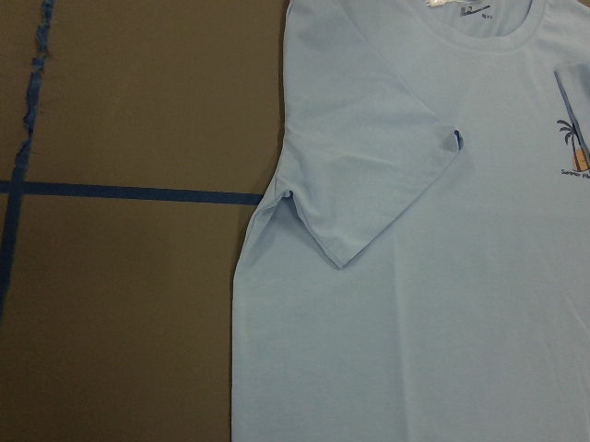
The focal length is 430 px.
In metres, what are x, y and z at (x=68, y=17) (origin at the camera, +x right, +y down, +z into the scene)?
(-0.197, -0.179, 0.370)

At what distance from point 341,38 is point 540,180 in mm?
247

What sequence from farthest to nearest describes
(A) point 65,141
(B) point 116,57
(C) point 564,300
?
(C) point 564,300
(B) point 116,57
(A) point 65,141

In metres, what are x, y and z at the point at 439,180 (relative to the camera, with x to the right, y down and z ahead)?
(0.137, -0.041, 0.408)

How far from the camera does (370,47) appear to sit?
1.411 ft

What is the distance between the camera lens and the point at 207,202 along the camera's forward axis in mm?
356

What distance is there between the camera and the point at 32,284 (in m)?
0.312

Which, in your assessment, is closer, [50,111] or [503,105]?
[50,111]

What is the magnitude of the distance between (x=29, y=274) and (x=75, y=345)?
63 mm

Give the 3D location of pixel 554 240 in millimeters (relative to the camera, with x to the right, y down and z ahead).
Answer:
(253, 17, 418)

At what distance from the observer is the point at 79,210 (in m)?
0.333

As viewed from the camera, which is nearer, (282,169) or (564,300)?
(282,169)

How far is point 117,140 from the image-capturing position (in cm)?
35.3

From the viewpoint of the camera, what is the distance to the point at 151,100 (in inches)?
14.48

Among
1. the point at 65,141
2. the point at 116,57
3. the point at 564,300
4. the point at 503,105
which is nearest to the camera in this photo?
the point at 65,141

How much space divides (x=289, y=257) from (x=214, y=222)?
6.9cm

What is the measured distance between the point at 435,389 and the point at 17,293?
1.090ft

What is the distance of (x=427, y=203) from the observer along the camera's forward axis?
39.8 centimetres

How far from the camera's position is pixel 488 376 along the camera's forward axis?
0.368m

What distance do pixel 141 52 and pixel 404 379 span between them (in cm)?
36.0

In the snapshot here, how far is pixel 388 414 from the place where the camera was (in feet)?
1.126

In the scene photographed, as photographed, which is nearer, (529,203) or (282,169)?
(282,169)

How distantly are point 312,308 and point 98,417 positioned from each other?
0.174m
